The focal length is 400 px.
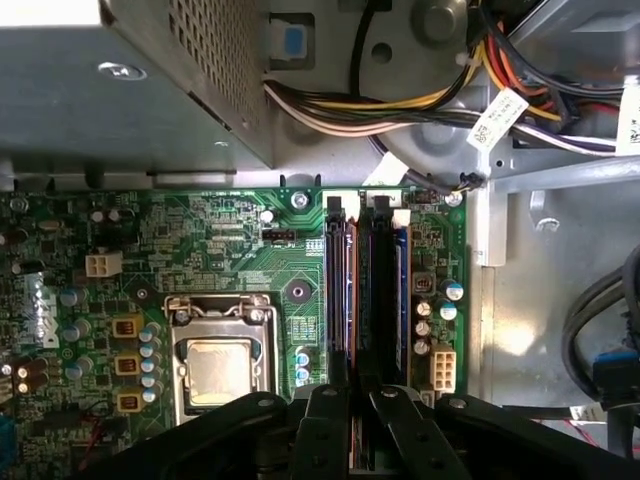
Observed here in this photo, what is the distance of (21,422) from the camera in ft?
0.637

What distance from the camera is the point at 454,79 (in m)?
0.191

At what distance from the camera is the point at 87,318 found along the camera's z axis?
19.0 centimetres

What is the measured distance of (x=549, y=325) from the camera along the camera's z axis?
20.8cm

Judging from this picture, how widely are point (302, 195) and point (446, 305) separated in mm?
84

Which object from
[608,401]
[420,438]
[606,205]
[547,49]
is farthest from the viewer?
[606,205]

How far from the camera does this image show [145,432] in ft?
0.638

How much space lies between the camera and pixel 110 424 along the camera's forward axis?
7.64 inches

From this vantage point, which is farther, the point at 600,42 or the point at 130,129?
the point at 600,42

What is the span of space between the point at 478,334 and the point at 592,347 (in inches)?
2.50

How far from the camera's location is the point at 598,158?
17.4 centimetres

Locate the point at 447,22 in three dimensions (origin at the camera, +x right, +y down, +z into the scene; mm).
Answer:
(61, -107, 189)

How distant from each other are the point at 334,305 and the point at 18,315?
0.156 metres

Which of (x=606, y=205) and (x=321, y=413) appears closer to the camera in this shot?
(x=321, y=413)

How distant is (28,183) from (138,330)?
0.090 meters

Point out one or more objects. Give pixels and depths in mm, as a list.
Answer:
- power supply [131, 81]: 60 mm
- processor socket [221, 365]: 187 mm

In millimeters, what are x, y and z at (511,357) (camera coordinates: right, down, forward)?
(102, 61, 210)

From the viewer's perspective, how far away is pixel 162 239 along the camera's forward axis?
187 mm
